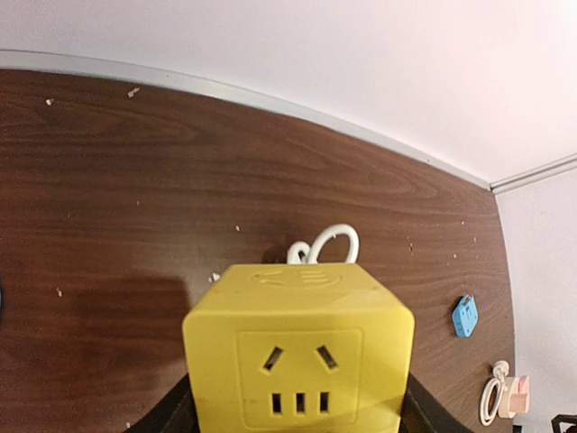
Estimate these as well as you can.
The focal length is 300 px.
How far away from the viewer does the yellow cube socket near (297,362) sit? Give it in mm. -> Estimated at 70 mm.
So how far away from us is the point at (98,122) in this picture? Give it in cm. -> That's 20.9 cm.
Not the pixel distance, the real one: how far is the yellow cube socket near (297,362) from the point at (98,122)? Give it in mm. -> About 249 mm.
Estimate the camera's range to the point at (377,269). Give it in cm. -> The camera is 35.2 cm from the point at (377,269).
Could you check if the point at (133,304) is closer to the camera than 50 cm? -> yes
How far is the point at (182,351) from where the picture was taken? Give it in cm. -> The depth is 21.0 cm.
